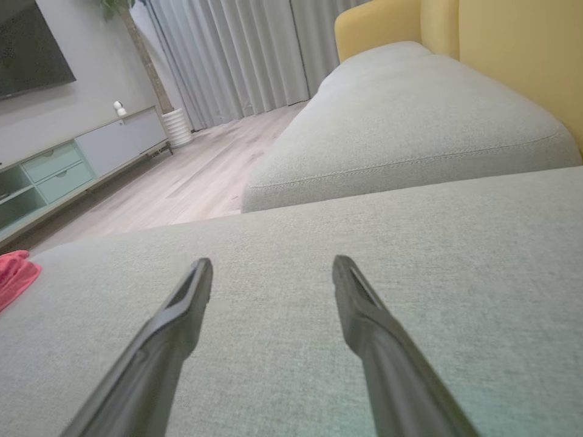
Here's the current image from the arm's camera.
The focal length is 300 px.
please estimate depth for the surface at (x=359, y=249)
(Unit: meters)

0.24m

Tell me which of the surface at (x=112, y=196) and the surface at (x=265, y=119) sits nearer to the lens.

The surface at (x=112, y=196)

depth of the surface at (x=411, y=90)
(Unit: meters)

0.75m

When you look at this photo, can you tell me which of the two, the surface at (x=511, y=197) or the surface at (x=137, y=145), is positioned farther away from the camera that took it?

The surface at (x=137, y=145)

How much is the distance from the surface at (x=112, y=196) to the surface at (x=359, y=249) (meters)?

2.52m

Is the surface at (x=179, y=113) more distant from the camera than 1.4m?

Yep

